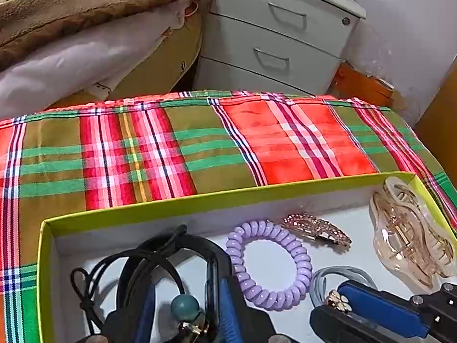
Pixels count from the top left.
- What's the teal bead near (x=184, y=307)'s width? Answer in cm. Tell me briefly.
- Somewhere near 1.3 centimeters.
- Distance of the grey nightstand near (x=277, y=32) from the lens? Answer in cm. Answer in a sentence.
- It's 65.5 centimeters away.
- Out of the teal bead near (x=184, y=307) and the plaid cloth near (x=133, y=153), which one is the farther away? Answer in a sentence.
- That's the plaid cloth.
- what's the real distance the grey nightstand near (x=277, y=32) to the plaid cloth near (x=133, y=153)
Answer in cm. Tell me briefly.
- Somewhere around 68.6 centimeters.
